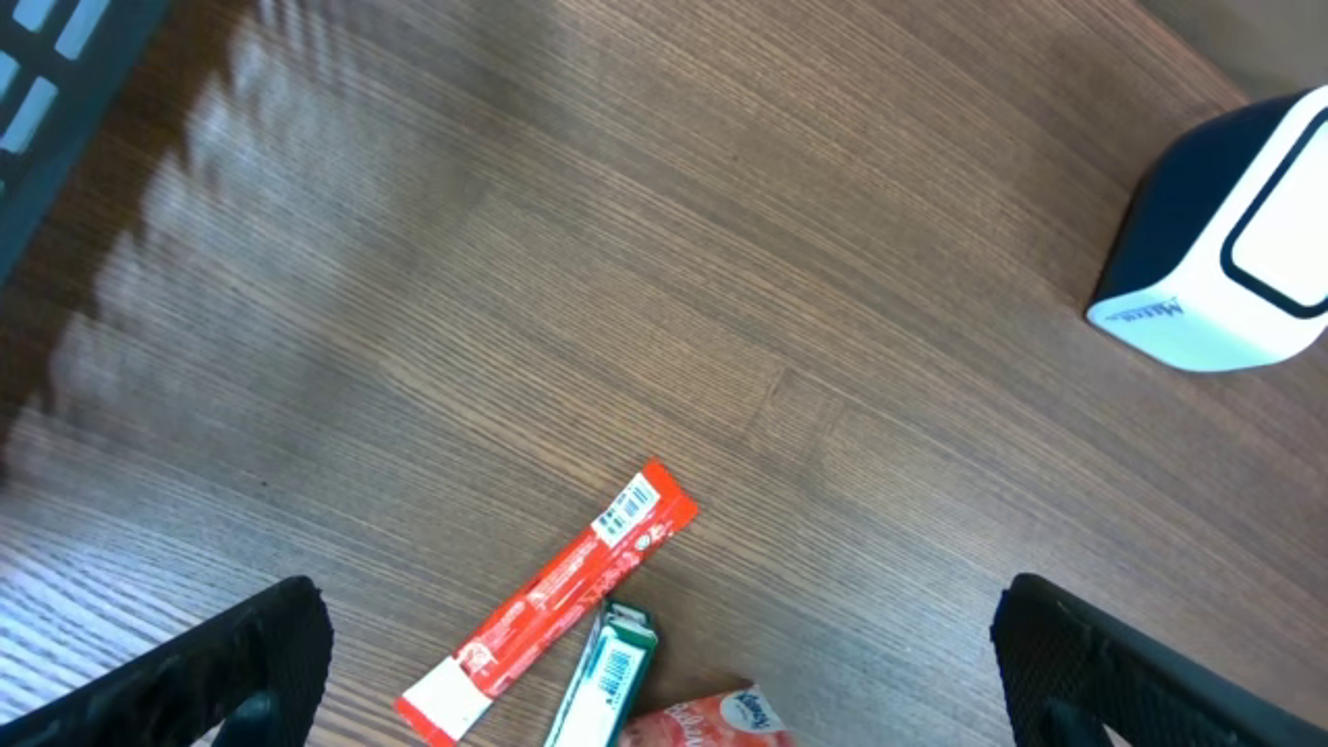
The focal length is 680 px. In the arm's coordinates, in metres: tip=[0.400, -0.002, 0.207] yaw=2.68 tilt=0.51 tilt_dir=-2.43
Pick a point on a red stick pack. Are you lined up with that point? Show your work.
Red stick pack: at (552, 602)
Where the gripper would land: (560, 454)
Gap right in the picture ≈ -0.003 m
Gap up in the picture ≈ -0.066 m
Picture right, in the arm's axes = (cos(yaw), sin(yaw)) = (cos(2.68), sin(2.68)) = (-0.895, 0.445)
Picture up, in the arm's axes = (-sin(yaw), cos(yaw)) = (-0.445, -0.895)
Move = gap right * picture right + gap up * picture up = -0.003 * (-0.895, 0.445) + (-0.066) * (-0.445, -0.895) = (0.032, 0.058) m
Goal = tip + move = (0.400, -0.002) + (0.032, 0.058) = (0.432, 0.056) m
Distance to move = sqrt(0.032^2 + 0.058^2) = 0.066 m
Lined up (within 0.02 m)? 0.066 >= 0.02, so no
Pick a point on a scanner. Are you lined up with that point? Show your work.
Scanner: at (1235, 237)
Where the gripper would land: (560, 454)
Gap right in the picture ≈ 0.300 m
Gap up in the picture ≈ 0.104 m
Picture right, in the arm's axes = (cos(yaw), sin(yaw)) = (cos(2.68), sin(2.68)) = (-0.895, 0.445)
Picture up, in the arm's axes = (-sin(yaw), cos(yaw)) = (-0.445, -0.895)
Move = gap right * picture right + gap up * picture up = 0.300 * (-0.895, 0.445) + 0.104 * (-0.445, -0.895) = (-0.315, 0.040) m
Goal = tip + move = (0.400, -0.002) + (-0.315, 0.040) = (0.085, 0.038) m
Distance to move = sqrt((-0.315)^2 + 0.040^2) = 0.318 m
Lined up (within 0.02 m)? 0.318 >= 0.02, so no
